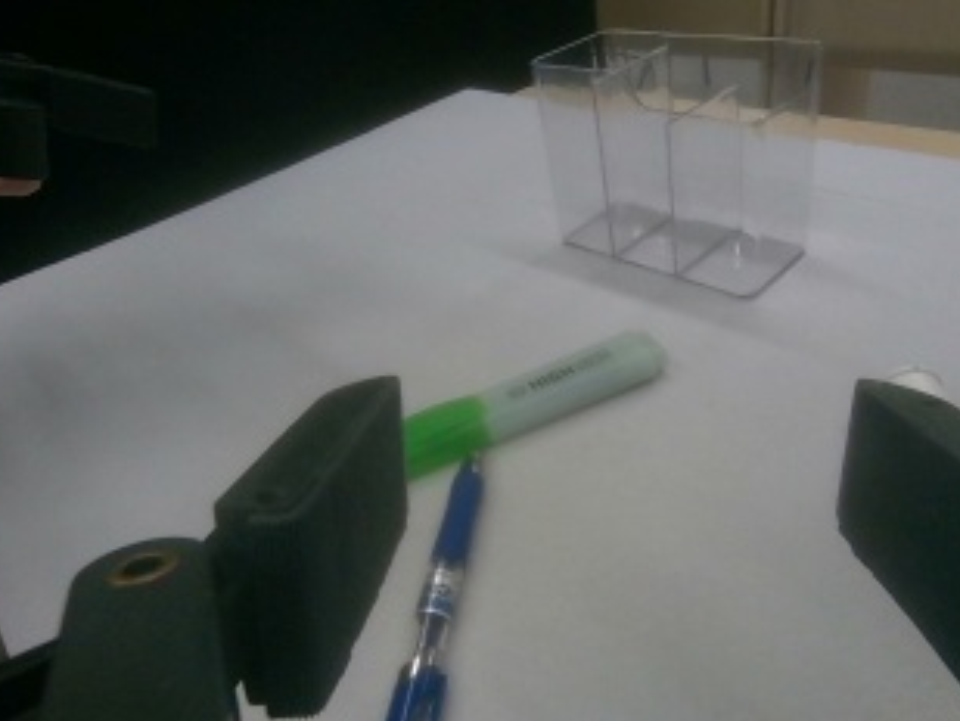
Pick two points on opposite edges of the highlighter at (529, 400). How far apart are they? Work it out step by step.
Real size ≈ 2.2 cm
Endpoints: (519, 376), (539, 425)
Size in the image = √((539 - 519)² + (425 - 376)²) = 53 px
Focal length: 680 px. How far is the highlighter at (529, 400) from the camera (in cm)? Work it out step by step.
Depth = focal length × real size / size in the image = 680 × 2.2 / 53 = 28.2 cm
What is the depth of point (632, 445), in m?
0.260
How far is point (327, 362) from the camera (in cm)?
33.3
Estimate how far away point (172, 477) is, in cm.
28.2
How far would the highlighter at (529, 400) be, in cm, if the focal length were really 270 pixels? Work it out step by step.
Depth = focal length × real size / size in the image = 270 × 2.2 / 53 = 11.2 cm
